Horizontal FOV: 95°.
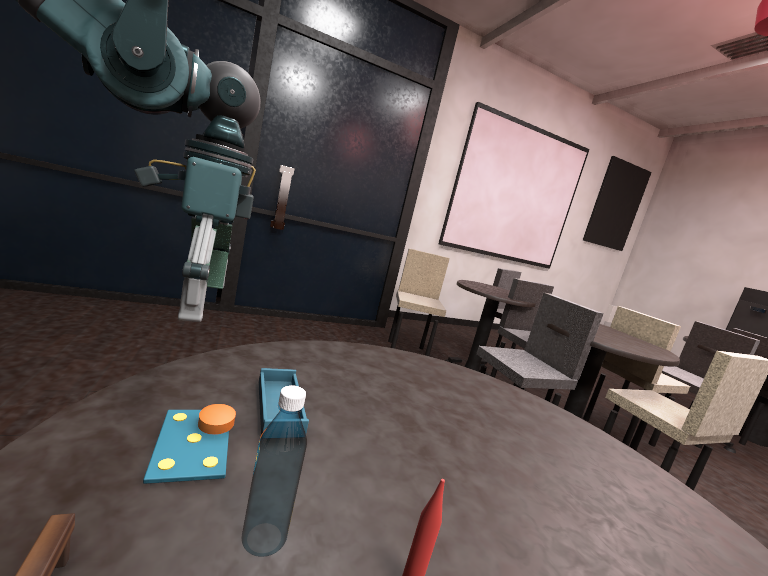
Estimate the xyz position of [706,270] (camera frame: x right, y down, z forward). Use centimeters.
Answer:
(424.5, -23.0, 464.8)

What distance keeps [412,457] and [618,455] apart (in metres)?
0.536

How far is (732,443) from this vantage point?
2.890m

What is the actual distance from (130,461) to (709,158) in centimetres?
672.5

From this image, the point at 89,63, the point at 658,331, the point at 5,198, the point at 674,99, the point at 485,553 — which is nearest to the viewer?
the point at 89,63

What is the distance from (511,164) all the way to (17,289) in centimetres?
491.7

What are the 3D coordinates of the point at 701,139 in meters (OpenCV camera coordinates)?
(4.413, -2.064, 4.908)

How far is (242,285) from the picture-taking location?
3.298m

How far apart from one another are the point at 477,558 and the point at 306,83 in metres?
3.415

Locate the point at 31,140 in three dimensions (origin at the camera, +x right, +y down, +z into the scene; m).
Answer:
(-2.523, -1.056, 2.528)

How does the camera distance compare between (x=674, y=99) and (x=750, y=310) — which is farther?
(x=674, y=99)

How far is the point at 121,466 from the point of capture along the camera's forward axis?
484mm

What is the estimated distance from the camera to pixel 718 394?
5.401ft

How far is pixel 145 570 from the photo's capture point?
0.369 meters

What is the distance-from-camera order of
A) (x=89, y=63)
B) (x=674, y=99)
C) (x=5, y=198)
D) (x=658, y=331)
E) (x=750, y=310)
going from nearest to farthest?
(x=89, y=63), (x=658, y=331), (x=5, y=198), (x=750, y=310), (x=674, y=99)

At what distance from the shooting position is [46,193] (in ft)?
8.643

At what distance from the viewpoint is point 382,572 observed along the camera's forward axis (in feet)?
1.396

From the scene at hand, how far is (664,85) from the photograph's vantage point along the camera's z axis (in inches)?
148.38

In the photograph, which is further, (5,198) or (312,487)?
(5,198)

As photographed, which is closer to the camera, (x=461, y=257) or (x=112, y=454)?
(x=112, y=454)

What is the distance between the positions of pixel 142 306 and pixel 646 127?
21.484 ft

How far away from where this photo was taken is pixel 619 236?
533.8 cm

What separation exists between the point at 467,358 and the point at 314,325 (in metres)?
1.567
